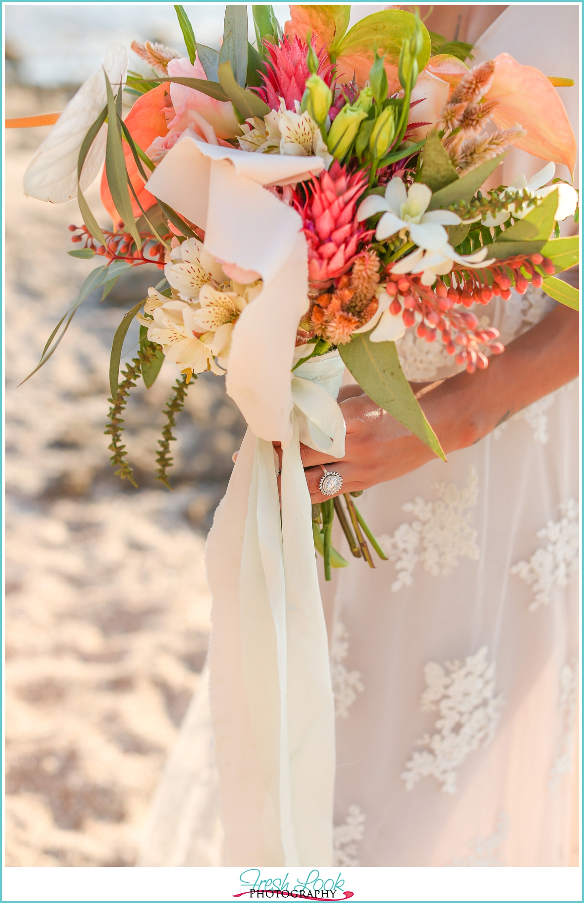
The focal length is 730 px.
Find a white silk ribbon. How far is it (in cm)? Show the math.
Location: (256, 527)
Endpoints: (251, 154), (283, 863)
Size in the image = sqrt((283 - 251)**2 + (863 - 154)**2) = 710 px
Real size ~ 54.8 cm
Depth = focal length * real size / size in the image = 730 * 54.8 / 710 = 56.3 cm
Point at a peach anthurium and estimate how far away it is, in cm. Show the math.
Location: (521, 105)
Endpoints: (442, 55), (574, 147)
Size in the image = sqrt((574 - 442)**2 + (147 - 55)**2) = 161 px
Real size ~ 10.5 cm
Depth = focal length * real size / size in the image = 730 * 10.5 / 161 = 47.6 cm
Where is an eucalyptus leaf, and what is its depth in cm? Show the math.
Location: (118, 167)
Endpoints: (105, 77), (137, 247)
Size in the image = sqrt((137 - 105)**2 + (247 - 77)**2) = 173 px
Real size ~ 10.9 cm
Depth = focal length * real size / size in the image = 730 * 10.9 / 173 = 46.0 cm
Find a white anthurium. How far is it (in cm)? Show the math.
Location: (72, 135)
Endpoints: (43, 199), (121, 44)
Size in the image = sqrt((121 - 43)**2 + (199 - 44)**2) = 174 px
Real size ~ 11.2 cm
Depth = focal length * real size / size in the image = 730 * 11.2 / 174 = 47.0 cm
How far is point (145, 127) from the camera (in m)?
0.52
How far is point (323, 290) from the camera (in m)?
0.46
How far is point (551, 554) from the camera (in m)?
0.76
